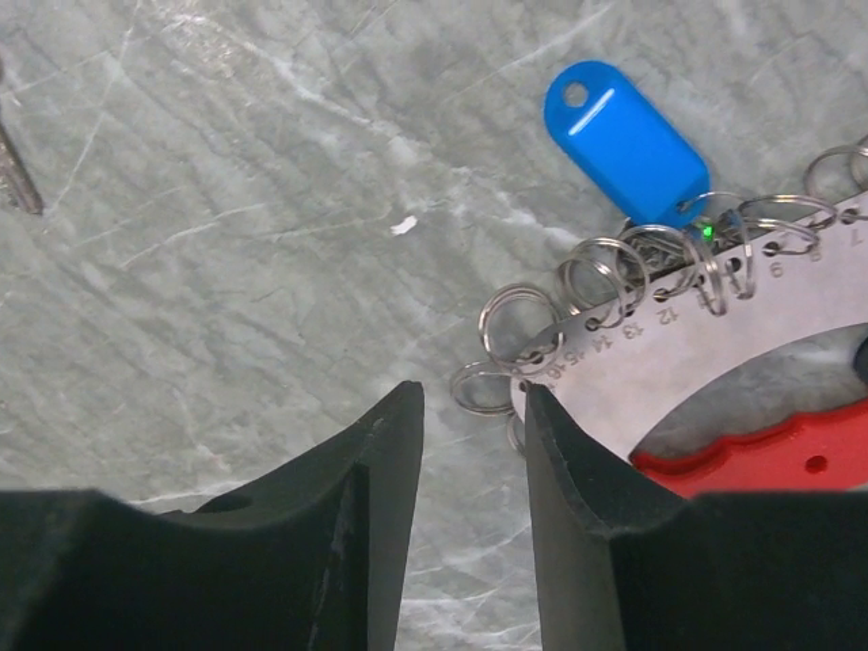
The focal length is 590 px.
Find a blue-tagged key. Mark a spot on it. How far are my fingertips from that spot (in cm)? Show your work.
Where the fingertips would meet: pixel (469, 396), depth ≈ 14.9 cm
Blue-tagged key: pixel (627, 148), depth ≈ 14.4 cm
Forward = object depth - fingertip depth = 14.4 - 14.9 = -0.5 cm
Right of the fingertips ≈ 3.9 cm
Down from the fingertips ≈ -6.1 cm
Distance = √(forward² + right² + down²) = √((-0.5)² + 3.9² + (-6.1)²) = 7.3 cm
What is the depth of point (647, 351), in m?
0.169
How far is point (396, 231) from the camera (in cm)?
16.3
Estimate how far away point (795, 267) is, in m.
0.156
